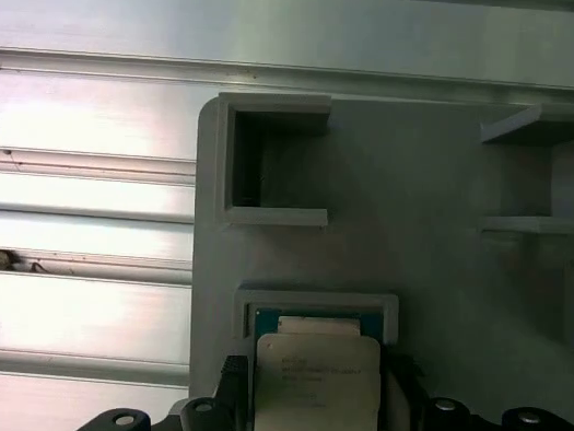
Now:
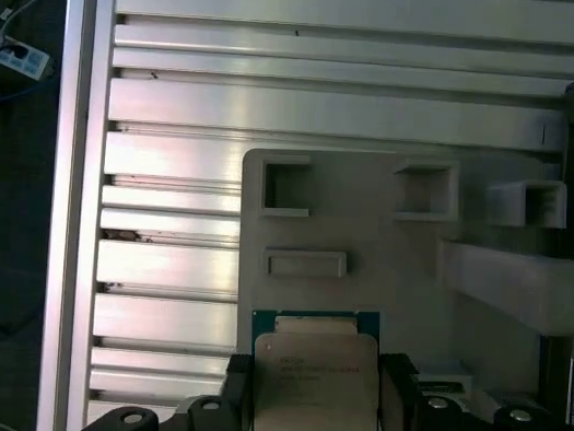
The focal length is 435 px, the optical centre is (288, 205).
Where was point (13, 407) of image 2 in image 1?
out of view
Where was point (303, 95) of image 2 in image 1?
[313, 1]
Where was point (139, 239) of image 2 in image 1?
[18, 264]
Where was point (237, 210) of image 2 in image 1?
[192, 213]
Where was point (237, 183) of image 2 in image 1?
[194, 162]
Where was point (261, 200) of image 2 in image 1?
[230, 191]
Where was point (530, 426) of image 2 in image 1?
on the gripper
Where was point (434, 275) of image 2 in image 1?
[560, 333]
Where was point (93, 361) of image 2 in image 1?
out of view
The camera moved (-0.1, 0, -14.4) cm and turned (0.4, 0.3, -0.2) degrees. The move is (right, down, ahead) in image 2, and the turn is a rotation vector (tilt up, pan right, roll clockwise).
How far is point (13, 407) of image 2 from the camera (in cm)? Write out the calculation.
In image 1: out of view, so can't triangulate
Depth by eye ≈ 113.8 cm
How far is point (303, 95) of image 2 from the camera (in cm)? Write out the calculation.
In image 1: (313, 1)
Lens distortion: small
With the camera's turn undone = (313, 1) rotated by (-0.4, -0.3, 0.2) degrees = (311, 5)
Shift in y = 5 − 95 = -90 px
Pixels from centre = 5 − 205 = -200 px
Depth = (focal length × move down − pixels from centre × move ahead) / shift = (435 × 0 − (-200) × (-14.4)) / (-90) = (0 − 2880) / (-90) = -2880 / (-90) = 32.0 cm
